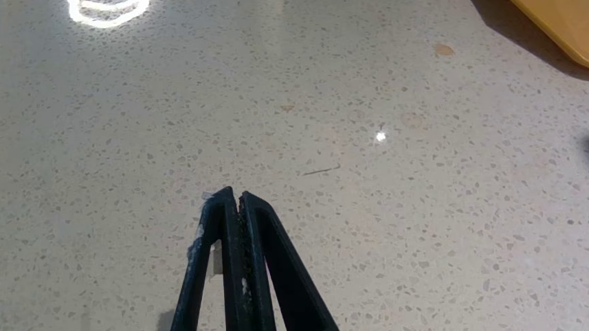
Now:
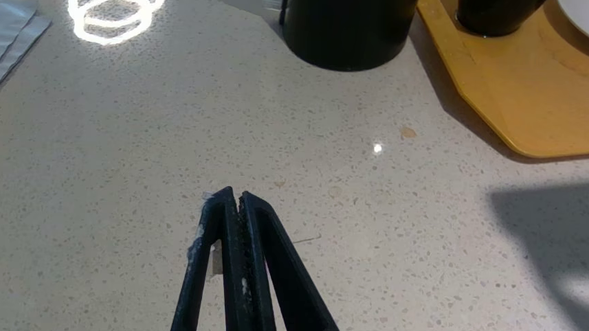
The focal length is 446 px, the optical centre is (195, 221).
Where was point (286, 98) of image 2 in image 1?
[295, 15]
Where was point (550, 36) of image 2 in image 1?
out of view
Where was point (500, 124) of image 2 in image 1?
[562, 33]
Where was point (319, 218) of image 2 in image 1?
[337, 145]
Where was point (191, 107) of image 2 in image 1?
[180, 26]
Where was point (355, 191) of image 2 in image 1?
[382, 114]
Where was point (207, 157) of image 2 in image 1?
[199, 79]
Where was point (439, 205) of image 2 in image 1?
[487, 130]
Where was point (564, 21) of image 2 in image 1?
out of view
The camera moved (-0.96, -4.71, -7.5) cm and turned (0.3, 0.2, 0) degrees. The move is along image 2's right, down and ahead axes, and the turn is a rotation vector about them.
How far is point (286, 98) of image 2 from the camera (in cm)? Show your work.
Same point in image 1: (295, 15)
Lens distortion: small
Corrected for the turn = (295, 15) rotated by (-0.3, -0.2, 0) degrees = (293, 18)
Parallax in y = 18 - 98 = -80 px
Pixels from centre = 18 - 221 = -203 px
Depth = (focal length * move down - pixels from centre * move ahead) / parallax = (446 * (-4.71) - (-203) * (-7.5)) / (-80) = (-2100.66 - 1522.5) / (-80) = -3623.16 / (-80) = 45.3 cm
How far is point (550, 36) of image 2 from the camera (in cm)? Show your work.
Same point in image 1: out of view, so can't triangulate
Estimated depth ≈ 45.9 cm
